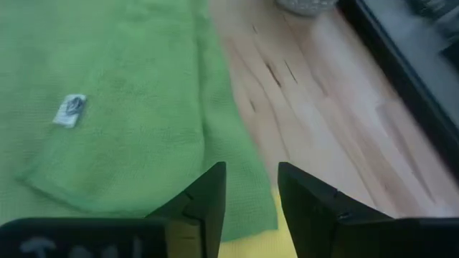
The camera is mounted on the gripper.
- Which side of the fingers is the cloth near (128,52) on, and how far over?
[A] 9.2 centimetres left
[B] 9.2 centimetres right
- [A]
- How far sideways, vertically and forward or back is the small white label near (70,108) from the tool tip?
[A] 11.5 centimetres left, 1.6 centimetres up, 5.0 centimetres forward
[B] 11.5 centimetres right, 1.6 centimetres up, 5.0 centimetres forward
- [A]
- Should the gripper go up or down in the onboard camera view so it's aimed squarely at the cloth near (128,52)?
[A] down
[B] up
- [B]
